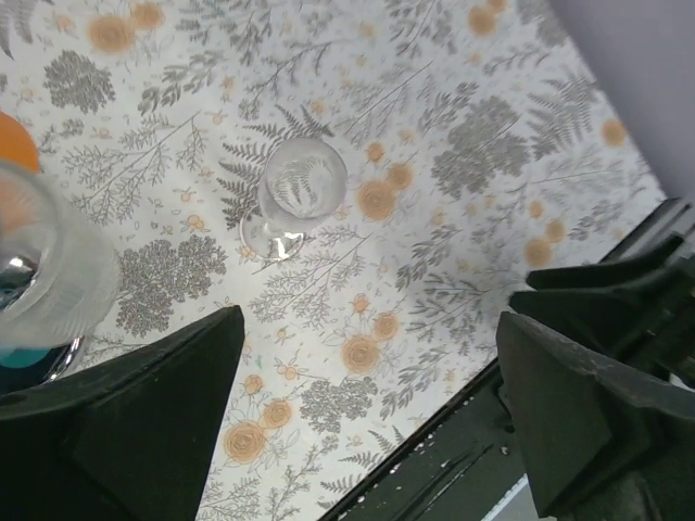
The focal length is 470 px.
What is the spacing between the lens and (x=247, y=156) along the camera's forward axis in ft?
1.633

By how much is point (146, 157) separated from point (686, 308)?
0.475 m

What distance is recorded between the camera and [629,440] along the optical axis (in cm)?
7.1

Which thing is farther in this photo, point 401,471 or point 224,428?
point 401,471

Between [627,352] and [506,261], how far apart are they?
26.5cm

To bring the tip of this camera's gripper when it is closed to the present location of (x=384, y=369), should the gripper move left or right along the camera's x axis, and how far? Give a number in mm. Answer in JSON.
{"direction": "right", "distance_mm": 35}

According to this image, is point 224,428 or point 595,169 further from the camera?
point 595,169

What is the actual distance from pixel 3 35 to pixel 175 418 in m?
0.510

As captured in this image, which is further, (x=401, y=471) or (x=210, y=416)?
(x=401, y=471)

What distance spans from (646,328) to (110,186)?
1.550ft

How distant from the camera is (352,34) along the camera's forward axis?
540 millimetres

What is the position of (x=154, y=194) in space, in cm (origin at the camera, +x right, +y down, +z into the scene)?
(-18.9, -6.5, 47.2)

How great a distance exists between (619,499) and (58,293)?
0.677ft

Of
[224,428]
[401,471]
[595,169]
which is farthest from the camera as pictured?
[595,169]

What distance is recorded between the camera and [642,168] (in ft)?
2.071

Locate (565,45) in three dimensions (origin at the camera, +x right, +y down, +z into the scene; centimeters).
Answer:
(29.6, -29.3, 61.7)

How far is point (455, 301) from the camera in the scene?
54.2cm

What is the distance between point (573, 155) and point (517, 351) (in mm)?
564

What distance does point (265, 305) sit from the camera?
0.488 metres

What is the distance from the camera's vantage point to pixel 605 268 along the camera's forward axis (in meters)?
0.364

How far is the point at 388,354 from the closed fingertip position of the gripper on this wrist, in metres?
0.378

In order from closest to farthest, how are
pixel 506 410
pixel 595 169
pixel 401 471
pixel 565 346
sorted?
pixel 565 346
pixel 401 471
pixel 506 410
pixel 595 169

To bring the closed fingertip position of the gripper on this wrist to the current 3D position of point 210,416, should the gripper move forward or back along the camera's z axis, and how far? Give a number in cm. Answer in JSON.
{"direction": "back", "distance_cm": 2.2}

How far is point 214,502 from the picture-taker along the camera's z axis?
0.459 meters

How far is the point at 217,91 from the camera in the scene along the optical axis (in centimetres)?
49.7

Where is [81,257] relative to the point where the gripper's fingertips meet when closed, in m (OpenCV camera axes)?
(-0.123, -0.021, 0.062)

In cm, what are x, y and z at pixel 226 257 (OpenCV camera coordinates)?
(-12.2, -0.3, 48.3)
